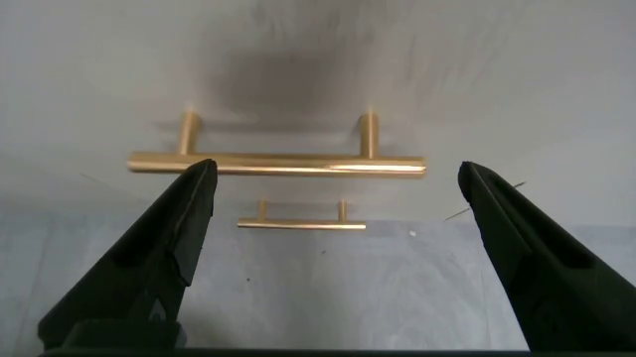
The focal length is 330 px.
How far is point (x=344, y=304) from me, looking through this camera?
=> 514 mm
Find the distance between point (x=427, y=284) and the camera.
=> 514 mm
depth from camera for point (x=403, y=317)
=> 503 mm
Given 200 mm, is point (x=412, y=331) nearer the camera than that?
=> no
